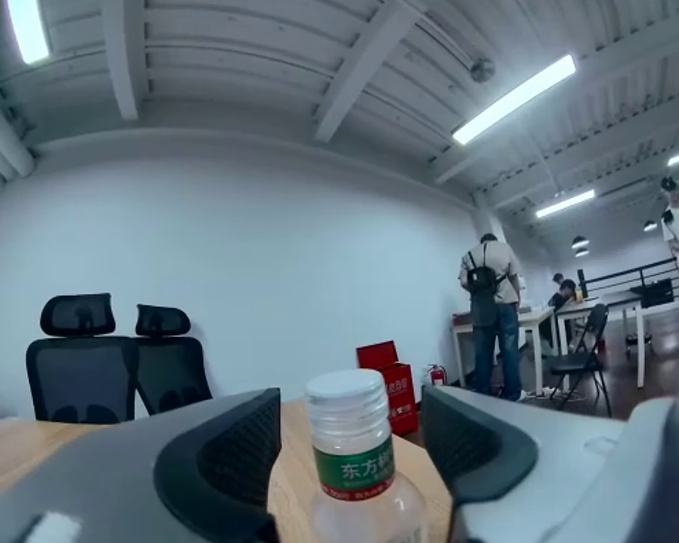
The camera sees the spot at pixel (407,330) at a depth of 1.65 m.
The spot at pixel (458,168) lies at roughly 2.03 m from the camera.
The actual distance between the spot at pixel (195,285) and the spot at pixel (231,150) is close to 1.00 m.
The camera sees the spot at pixel (231,150) at a depth of 1.35 m.
The camera sees the spot at pixel (195,285) at a depth of 1.05 m.
Measured from the camera, the spot at pixel (360,217) sits behind the spot at pixel (263,268) by 0.46 m.
The range from the camera to the spot at pixel (374,208) is 1.83 m.
